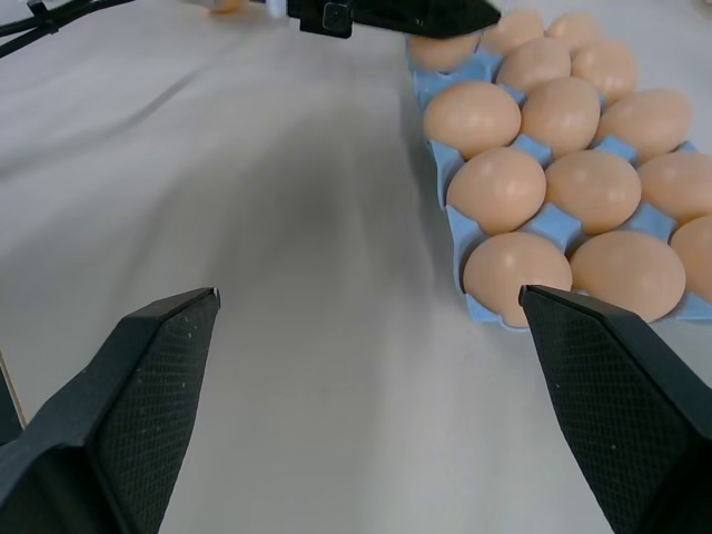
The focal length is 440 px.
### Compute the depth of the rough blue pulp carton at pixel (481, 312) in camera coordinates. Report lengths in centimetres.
Looks like 17.8 cm.

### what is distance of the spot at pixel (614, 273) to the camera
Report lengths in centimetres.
Looks like 18.6 cm.

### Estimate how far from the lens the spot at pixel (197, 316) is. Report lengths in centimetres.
Depth: 8.9 cm.

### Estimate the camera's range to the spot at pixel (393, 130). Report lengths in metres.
0.288 m or so.

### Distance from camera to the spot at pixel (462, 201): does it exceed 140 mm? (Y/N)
Y

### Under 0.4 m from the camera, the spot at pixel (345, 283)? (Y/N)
Y

